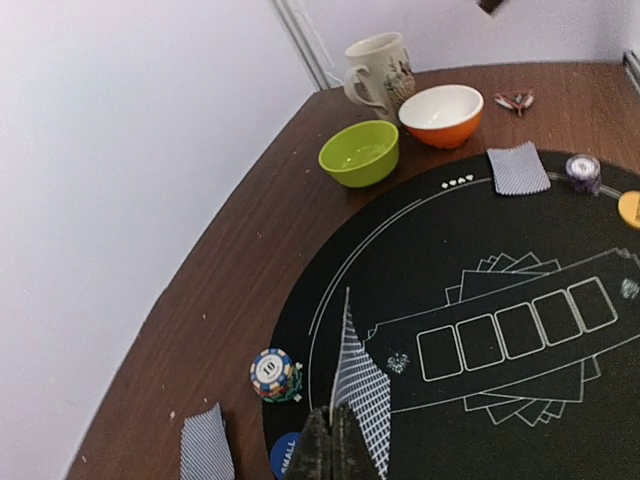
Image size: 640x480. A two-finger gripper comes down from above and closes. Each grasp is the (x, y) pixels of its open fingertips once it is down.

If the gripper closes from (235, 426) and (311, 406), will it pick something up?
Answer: No

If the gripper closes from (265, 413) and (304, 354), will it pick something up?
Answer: Yes

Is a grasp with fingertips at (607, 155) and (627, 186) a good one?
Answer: No

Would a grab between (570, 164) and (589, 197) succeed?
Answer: Yes

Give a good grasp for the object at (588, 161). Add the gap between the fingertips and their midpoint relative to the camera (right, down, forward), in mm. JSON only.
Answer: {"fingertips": [[556, 175], [609, 184]], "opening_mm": 64, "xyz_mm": [278, -77, 292]}

